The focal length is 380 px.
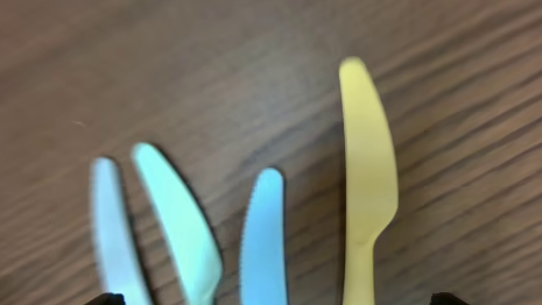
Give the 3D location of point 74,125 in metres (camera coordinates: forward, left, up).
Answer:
(0.189, 0.099, 0.014)

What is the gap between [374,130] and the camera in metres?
0.172

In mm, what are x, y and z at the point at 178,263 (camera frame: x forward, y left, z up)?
(182, 45, -55)

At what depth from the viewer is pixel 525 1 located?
0.546 feet

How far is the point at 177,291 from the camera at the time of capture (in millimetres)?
185

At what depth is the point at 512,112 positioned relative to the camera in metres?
0.167

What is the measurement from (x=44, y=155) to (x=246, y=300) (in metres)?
0.125

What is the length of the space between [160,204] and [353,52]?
11.6 cm

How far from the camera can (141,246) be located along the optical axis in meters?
0.187

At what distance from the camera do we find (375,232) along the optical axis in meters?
0.173

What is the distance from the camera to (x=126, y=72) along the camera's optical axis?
0.611 feet

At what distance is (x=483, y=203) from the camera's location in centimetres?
16.9

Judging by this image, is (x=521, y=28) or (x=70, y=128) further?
(x=70, y=128)

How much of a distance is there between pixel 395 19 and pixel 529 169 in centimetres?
9.0

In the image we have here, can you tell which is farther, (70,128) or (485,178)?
(70,128)

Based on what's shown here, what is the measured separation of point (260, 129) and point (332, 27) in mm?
57

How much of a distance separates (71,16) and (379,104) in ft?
0.508

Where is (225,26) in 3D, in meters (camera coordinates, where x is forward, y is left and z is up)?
(0.181, 0.021, 0.059)

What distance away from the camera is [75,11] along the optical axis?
188 mm

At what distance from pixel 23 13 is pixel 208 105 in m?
0.105
